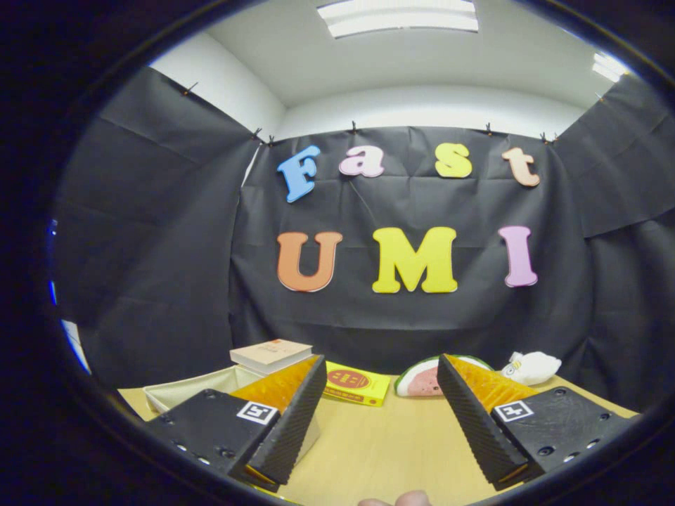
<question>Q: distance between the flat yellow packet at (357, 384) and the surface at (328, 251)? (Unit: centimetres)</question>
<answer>66.4</answer>
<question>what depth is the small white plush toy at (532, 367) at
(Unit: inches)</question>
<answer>15.0</answer>
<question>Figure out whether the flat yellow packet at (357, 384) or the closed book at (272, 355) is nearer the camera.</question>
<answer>flat yellow packet</answer>
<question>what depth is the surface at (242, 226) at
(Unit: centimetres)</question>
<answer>115.5</answer>
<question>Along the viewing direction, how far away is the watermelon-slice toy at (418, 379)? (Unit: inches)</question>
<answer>20.1</answer>
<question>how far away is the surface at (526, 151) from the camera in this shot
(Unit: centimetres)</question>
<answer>81.2</answer>
